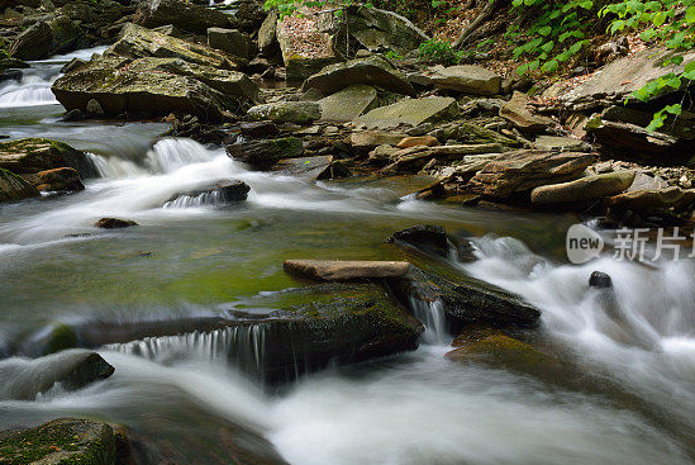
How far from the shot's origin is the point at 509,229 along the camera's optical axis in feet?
19.6

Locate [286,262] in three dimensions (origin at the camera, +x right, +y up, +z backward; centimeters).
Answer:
(-51, -26, -435)

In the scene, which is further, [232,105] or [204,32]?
[204,32]

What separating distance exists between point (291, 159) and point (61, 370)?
676 centimetres

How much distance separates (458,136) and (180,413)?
7.22 meters

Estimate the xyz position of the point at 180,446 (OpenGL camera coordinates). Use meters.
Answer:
(-0.76, -0.98, -2.35)

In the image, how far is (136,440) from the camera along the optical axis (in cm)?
228

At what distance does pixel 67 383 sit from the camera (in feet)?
9.29

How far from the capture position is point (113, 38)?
1861 centimetres

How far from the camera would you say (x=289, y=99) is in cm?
1235

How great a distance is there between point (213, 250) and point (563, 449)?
3.40m

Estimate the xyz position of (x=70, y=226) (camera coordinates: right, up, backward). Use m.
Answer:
(-3.09, 0.07, -5.76)

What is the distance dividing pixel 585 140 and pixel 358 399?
6627 mm

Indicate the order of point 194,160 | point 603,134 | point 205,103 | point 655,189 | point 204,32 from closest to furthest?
point 655,189 < point 603,134 < point 194,160 < point 205,103 < point 204,32

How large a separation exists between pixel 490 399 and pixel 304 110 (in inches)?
340

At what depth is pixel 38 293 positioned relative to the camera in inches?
152

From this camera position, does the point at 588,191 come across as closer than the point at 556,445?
No

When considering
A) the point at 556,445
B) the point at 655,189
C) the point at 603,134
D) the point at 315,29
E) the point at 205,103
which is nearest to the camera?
the point at 556,445

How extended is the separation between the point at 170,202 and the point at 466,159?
14.4 feet

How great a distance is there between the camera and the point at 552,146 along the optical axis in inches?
318

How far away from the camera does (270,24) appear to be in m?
16.6

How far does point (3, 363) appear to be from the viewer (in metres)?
3.04

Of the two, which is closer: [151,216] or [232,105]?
[151,216]
